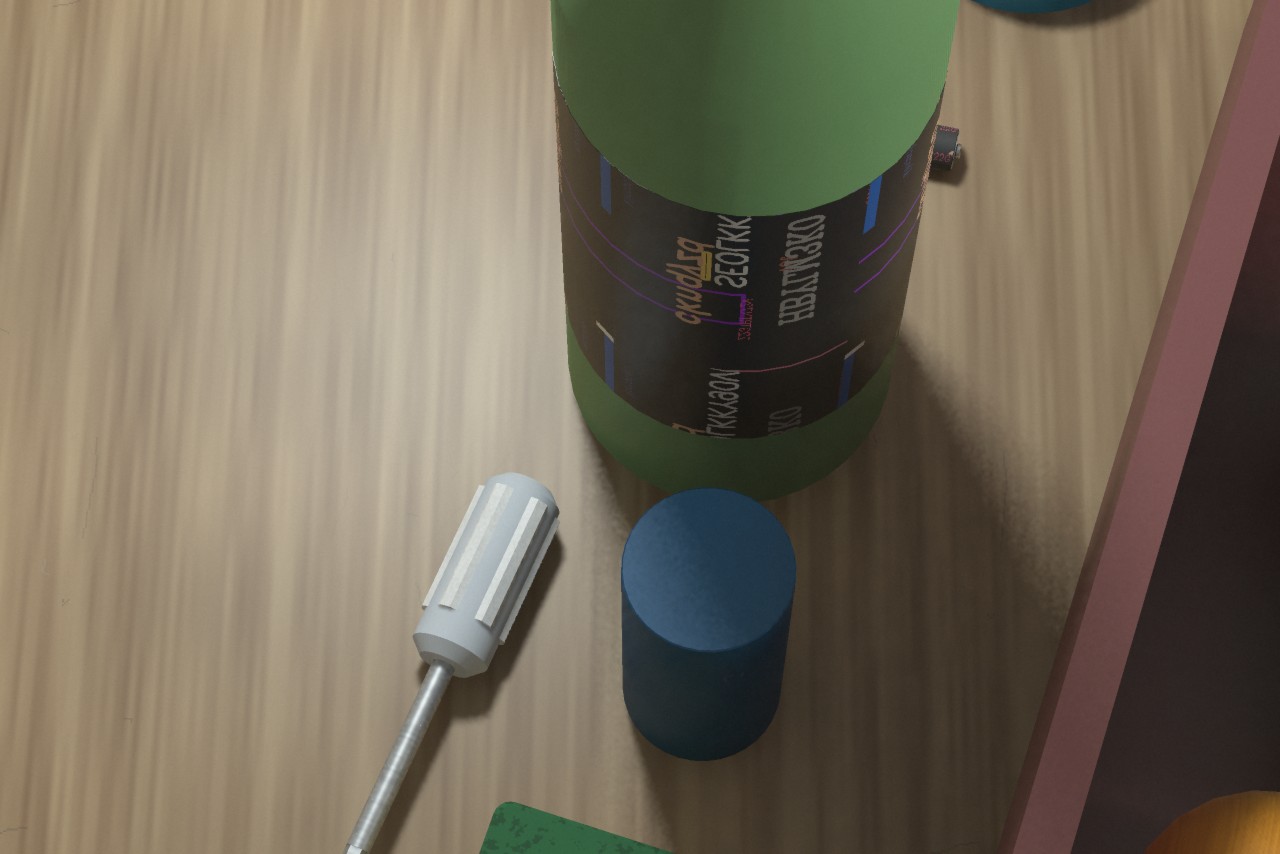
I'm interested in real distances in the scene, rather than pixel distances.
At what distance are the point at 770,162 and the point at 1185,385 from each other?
9.9 cm

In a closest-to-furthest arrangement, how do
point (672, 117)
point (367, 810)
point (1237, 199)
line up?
point (672, 117) → point (1237, 199) → point (367, 810)

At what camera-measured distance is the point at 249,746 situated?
72.0cm

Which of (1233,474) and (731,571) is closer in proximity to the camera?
(731,571)

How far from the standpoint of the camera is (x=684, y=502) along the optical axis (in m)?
0.66

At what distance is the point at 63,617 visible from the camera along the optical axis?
2.400 ft

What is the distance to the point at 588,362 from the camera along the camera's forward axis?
2.339 feet

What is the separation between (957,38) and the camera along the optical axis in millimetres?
788

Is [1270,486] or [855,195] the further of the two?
[1270,486]

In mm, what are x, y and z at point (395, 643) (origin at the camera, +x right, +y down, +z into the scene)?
(-55, 49, 729)

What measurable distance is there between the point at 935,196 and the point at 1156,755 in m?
0.15

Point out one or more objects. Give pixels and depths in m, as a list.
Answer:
- cylinder (705, 622): 0.650 m

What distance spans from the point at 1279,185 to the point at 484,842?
0.821 ft

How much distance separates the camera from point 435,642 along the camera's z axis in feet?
2.33

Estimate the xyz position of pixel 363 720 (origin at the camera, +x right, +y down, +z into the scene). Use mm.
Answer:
(-62, 66, 722)

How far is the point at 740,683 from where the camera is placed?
26.41 inches

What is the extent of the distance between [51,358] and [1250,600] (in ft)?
0.93

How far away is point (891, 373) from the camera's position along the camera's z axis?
743 mm
